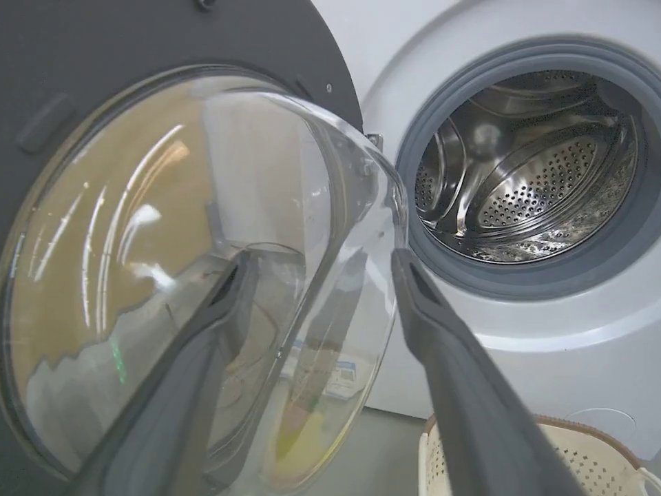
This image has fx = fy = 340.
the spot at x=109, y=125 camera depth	16.2 cm
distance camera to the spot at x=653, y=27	31.0 cm
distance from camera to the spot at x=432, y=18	34.6 cm
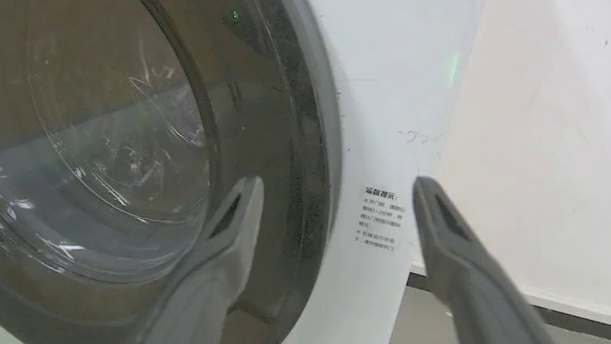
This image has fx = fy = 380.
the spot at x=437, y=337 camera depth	76.0 cm
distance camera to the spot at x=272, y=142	22.9 cm
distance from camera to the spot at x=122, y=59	33.5 cm
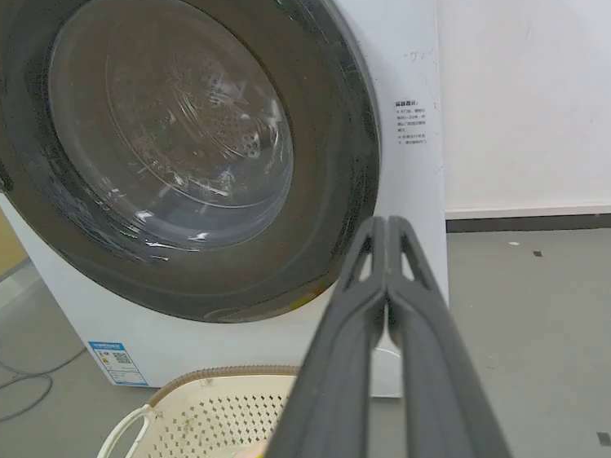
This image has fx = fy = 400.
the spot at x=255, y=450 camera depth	59.3 cm
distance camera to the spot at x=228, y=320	56.6 cm
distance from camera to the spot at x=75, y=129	54.5 cm
